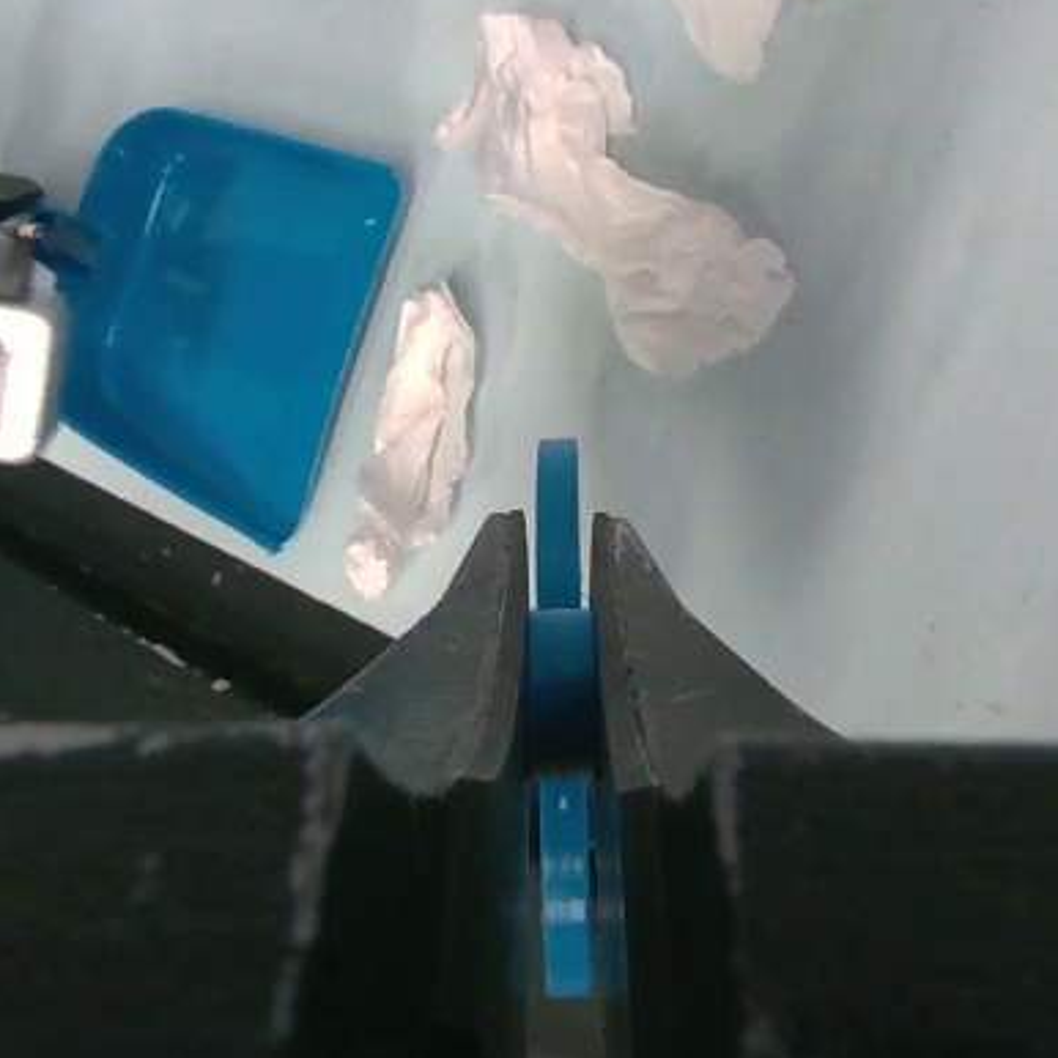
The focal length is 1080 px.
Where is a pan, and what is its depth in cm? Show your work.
Pixel: (220, 349)
Edge pixels: (143, 473), (256, 130)
Size in pixels = sqrt((256 - 143)**2 + (473 - 130)**2) = 361 px
Physical size ~ 12.4 cm
Depth = focal length * physical size / size in pixels = 1080 * 12.4 / 361 = 37.1 cm
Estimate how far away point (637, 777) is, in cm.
6.9
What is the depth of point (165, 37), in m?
0.382
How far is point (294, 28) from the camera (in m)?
0.361
